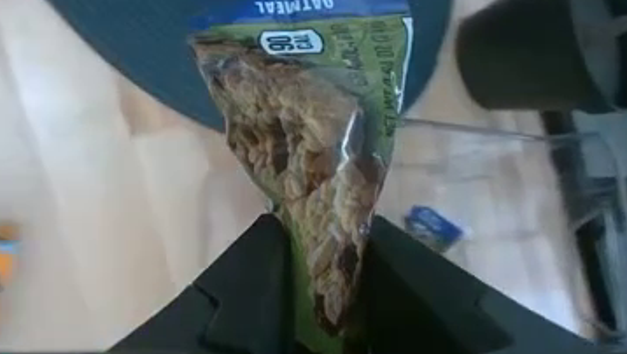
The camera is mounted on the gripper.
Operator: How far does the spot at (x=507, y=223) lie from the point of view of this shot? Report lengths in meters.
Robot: 0.480 meters or so.
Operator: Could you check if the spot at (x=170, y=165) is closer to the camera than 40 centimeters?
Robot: yes
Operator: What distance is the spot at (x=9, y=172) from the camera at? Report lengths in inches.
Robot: Its depth is about 8.8 inches.
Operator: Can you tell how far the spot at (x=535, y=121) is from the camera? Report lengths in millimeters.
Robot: The depth is 532 millimeters.
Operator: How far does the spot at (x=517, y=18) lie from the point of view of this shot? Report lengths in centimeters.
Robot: About 41.8 centimeters from the camera.
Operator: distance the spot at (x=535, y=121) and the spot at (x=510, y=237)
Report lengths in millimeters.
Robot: Around 119 millimeters.
